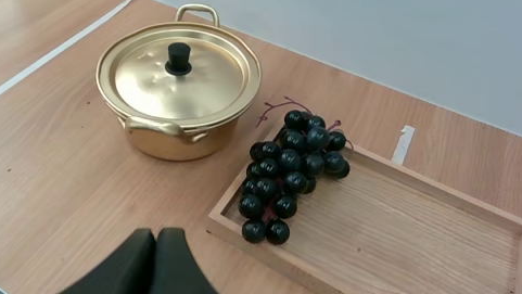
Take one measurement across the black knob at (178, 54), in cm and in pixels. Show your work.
Actual size ≈ 3.2 cm
Edge pixels: (178, 42), (178, 75)
Apparent size = 75 − 42 = 33 px
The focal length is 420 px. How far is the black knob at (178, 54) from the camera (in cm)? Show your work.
Depth = focal length × actual size / apparent size = 420 × 3.2 / 33 = 40.7 cm
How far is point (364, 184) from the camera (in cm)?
42.3
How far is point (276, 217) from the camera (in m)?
0.359
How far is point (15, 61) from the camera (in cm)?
55.1
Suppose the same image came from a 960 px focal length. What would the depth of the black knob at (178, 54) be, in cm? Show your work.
Depth = focal length × actual size / apparent size = 960 × 3.2 / 33 = 93.1 cm
